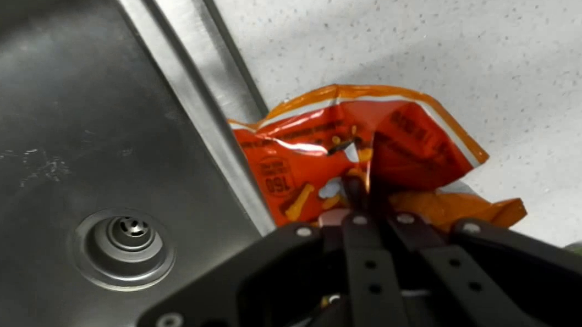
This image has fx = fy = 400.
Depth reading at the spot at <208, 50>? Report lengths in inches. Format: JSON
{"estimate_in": 9.8}
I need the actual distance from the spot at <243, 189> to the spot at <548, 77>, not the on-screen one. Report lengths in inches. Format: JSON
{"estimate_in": 9.6}
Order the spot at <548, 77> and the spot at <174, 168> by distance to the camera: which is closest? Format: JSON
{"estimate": "spot at <548, 77>"}
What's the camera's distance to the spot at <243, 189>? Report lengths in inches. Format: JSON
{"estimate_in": 12.0}
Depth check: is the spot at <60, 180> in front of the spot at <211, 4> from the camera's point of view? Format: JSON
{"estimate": false}
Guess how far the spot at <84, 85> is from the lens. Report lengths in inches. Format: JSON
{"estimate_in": 14.7}
